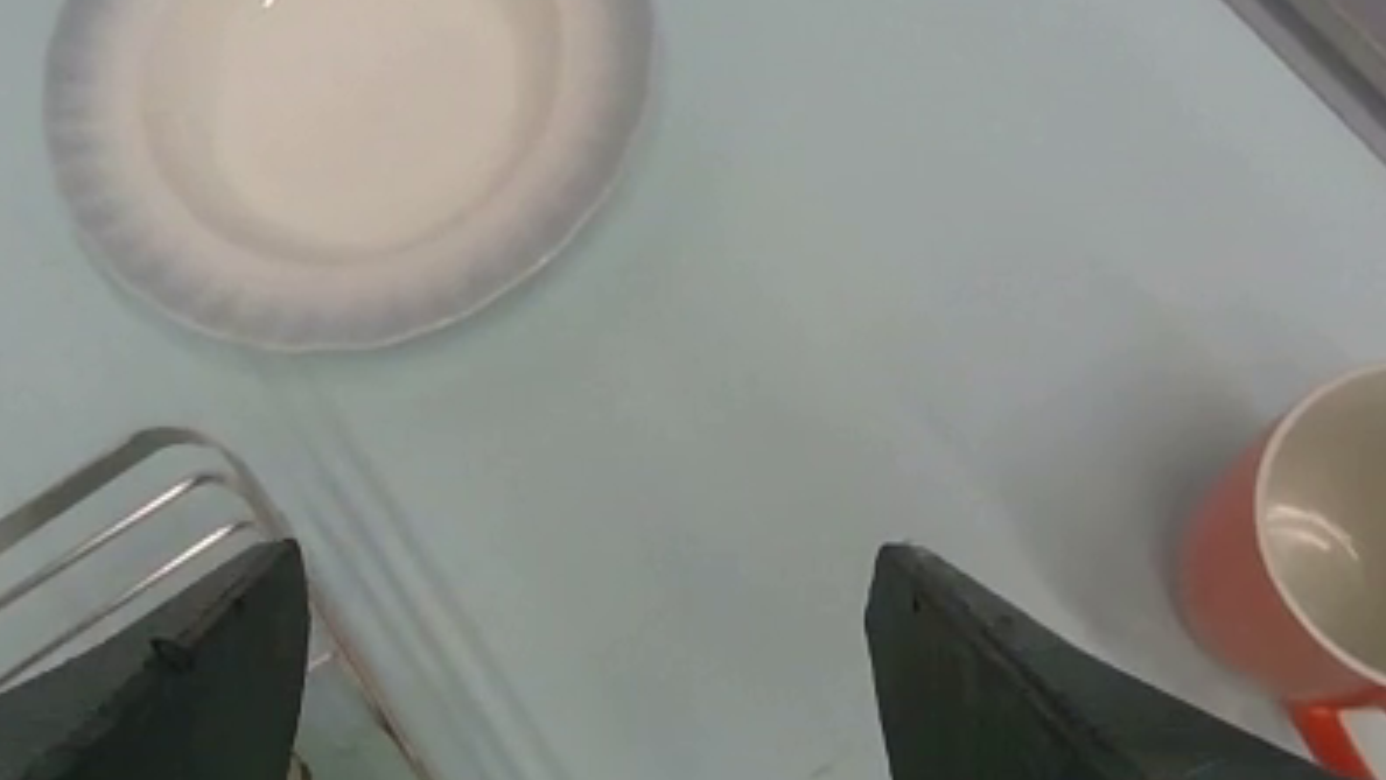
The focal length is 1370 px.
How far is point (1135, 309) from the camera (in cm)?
44.4
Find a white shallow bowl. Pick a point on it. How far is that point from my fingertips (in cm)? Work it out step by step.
Where the fingertips would meet: at (586, 584), depth: about 14.9 cm
White shallow bowl: at (351, 68), depth: about 48.8 cm
Forward = object depth - fingertip depth = 48.8 - 14.9 = 33.9 cm
Right of the fingertips: about -8.6 cm
Down from the fingertips: about -14.6 cm
Total distance = sqrt(forward^2 + right^2 + down^2) = sqrt(33.9^2 + (-8.6)^2 + (-14.6)^2) = 37.9 cm
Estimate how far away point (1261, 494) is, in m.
0.322
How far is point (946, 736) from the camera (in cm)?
12.0
